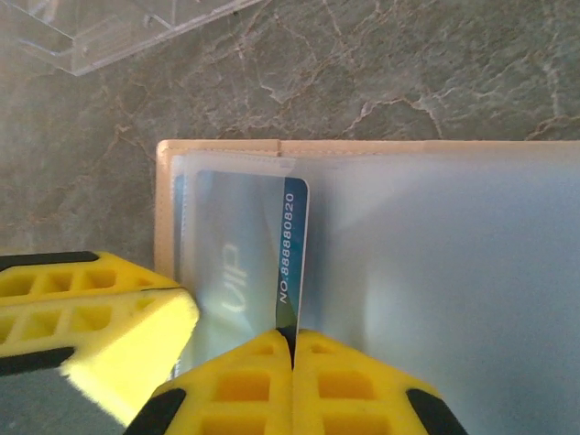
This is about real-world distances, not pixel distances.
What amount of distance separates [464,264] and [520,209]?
17mm

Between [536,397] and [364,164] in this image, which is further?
[364,164]

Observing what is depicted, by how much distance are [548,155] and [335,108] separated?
0.06 metres

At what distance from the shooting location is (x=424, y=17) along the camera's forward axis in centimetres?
9.0

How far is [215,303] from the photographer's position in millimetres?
128

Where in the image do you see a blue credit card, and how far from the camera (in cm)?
[293,245], 10.0 cm

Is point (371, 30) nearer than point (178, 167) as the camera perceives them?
Yes

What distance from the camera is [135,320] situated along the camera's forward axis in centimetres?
10.3

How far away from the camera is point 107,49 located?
18.6 cm

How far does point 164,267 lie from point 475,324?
0.12 m

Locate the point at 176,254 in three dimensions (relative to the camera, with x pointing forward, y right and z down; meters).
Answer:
(0.148, -0.047, 0.015)

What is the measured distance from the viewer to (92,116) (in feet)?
0.65

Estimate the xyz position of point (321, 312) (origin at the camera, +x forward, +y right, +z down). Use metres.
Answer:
(0.104, 0.009, 0.028)

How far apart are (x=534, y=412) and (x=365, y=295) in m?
0.04

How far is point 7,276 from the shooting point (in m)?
0.11

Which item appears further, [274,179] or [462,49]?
[274,179]

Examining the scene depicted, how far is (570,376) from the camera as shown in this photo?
0.07 metres

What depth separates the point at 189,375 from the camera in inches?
2.71
